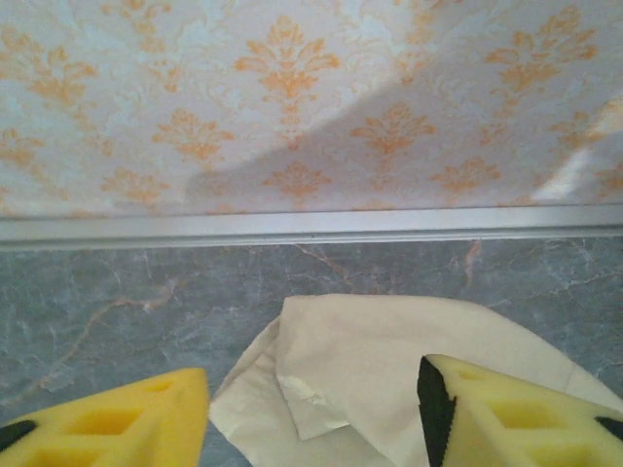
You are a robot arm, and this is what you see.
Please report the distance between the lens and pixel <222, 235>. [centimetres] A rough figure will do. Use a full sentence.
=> Seen from the camera, pixel <222, 235> lies at a depth of 36 centimetres.
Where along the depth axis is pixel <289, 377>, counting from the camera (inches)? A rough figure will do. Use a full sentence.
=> In this image, the depth of pixel <289, 377> is roughly 11 inches.
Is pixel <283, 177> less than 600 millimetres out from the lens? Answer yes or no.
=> Yes.
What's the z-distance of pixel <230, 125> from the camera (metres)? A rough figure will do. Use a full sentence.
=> Pixel <230, 125> sits 0.26 metres from the camera.
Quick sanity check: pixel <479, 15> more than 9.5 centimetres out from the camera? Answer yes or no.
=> Yes.
